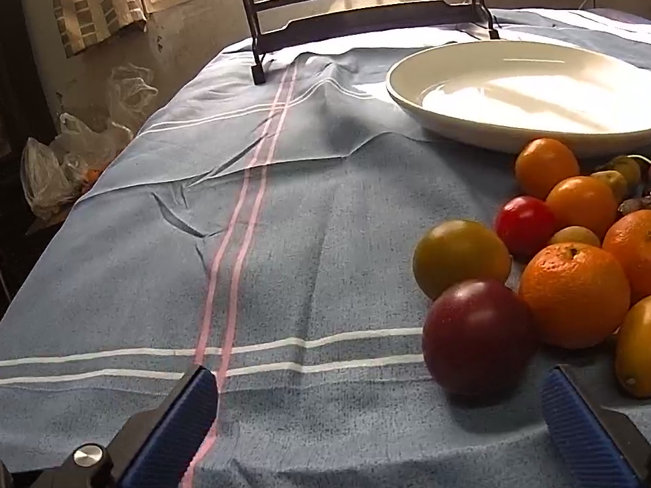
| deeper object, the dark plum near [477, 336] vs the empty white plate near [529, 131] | empty white plate |
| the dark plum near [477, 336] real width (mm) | 40 |
